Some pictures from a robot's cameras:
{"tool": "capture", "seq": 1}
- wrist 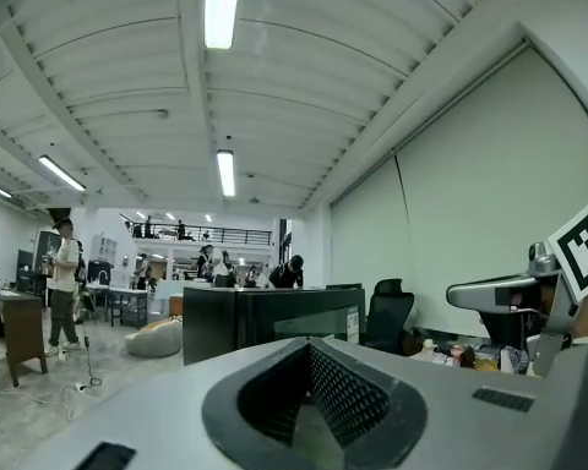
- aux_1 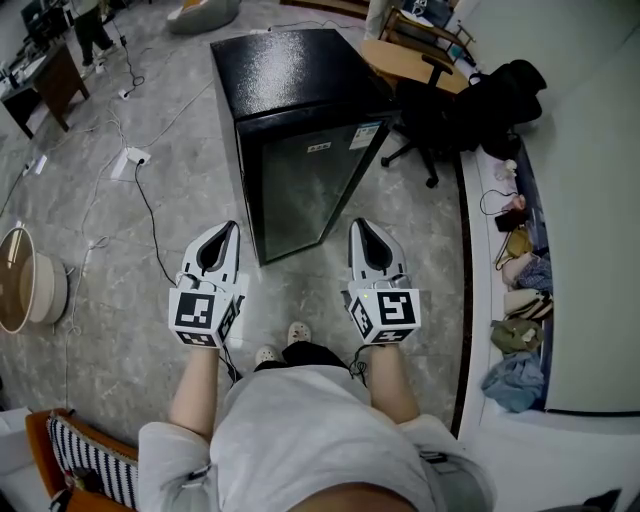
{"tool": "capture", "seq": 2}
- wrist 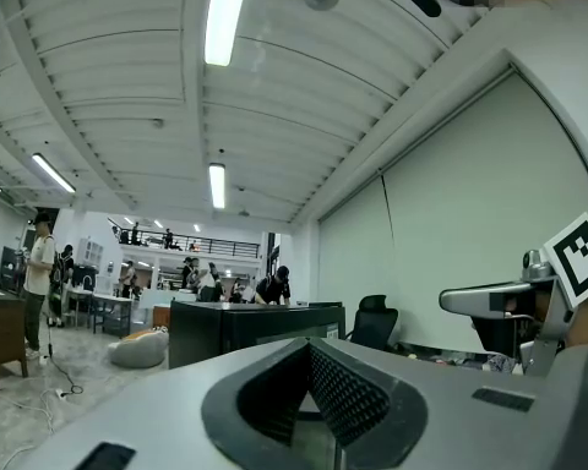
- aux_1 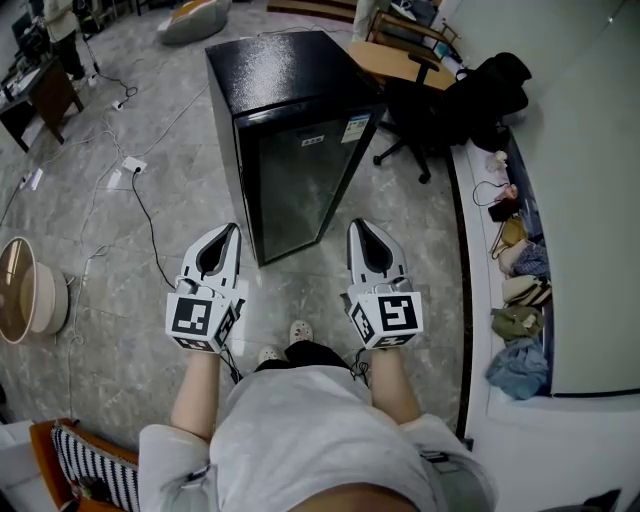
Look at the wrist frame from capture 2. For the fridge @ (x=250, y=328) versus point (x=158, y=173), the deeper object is point (x=158, y=173).
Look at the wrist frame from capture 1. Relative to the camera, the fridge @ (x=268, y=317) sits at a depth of 0.9 feet.
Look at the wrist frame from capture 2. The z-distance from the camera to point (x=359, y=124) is 6.1 feet.
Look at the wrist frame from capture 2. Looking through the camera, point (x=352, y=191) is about 8.5 feet away.
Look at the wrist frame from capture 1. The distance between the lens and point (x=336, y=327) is 1.3 feet.
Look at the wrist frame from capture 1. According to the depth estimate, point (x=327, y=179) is 10.1 feet from the camera.
